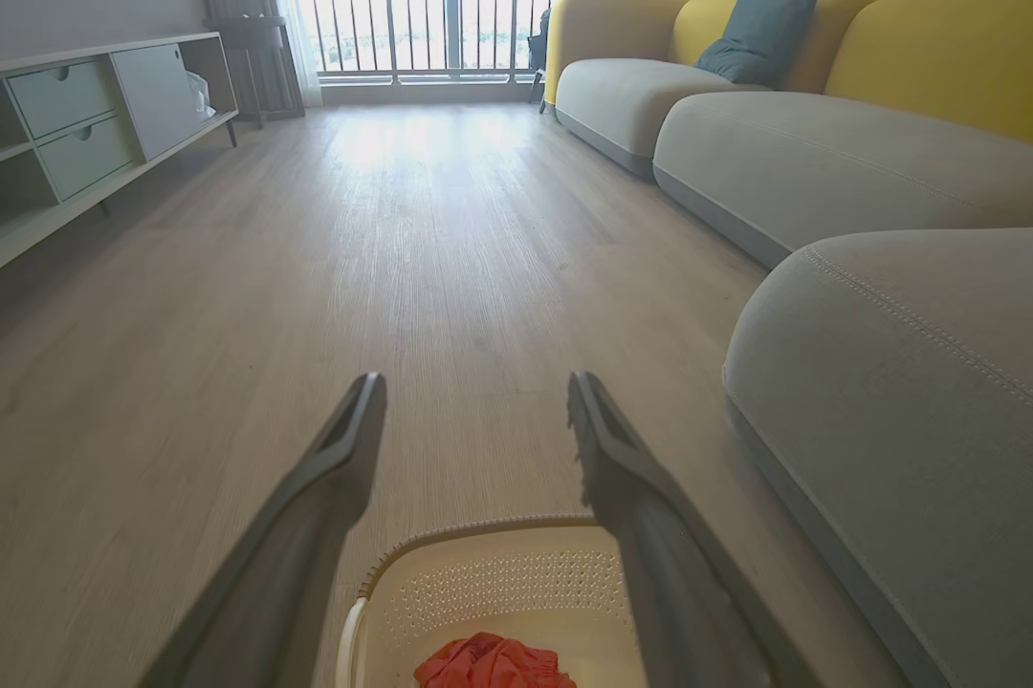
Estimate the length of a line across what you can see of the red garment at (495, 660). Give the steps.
Real size ≈ 12.8 cm
Edges: (428, 660), (557, 660)
Size in pixels = 557 − 428 = 129 px
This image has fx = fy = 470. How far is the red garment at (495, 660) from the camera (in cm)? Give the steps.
Depth = focal length × real size / size in pixels = 470 × 12.8 / 129 = 46.6 cm
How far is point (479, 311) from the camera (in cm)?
104.6
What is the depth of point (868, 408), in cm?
45.0
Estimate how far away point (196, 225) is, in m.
1.46
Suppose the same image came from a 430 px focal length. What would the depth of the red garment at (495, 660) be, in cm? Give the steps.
Depth = focal length × real size / size in pixels = 430 × 12.8 / 129 = 42.7 cm
